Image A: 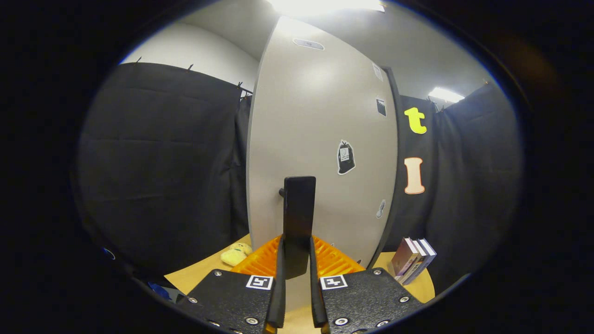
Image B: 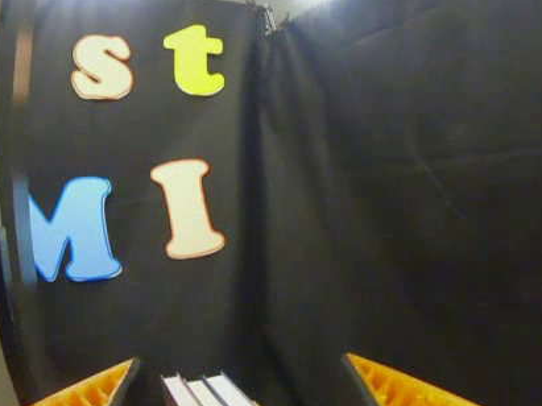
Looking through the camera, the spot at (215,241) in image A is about 0.999 m away.
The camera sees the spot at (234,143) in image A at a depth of 1.185 m.
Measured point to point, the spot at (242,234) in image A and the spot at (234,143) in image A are 0.900 m apart.
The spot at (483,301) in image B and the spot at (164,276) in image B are 0.815 m apart.
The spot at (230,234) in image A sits 1.111 m from the camera.
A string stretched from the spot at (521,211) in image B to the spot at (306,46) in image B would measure 0.867 m.
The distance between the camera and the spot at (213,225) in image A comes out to 1.003 m.
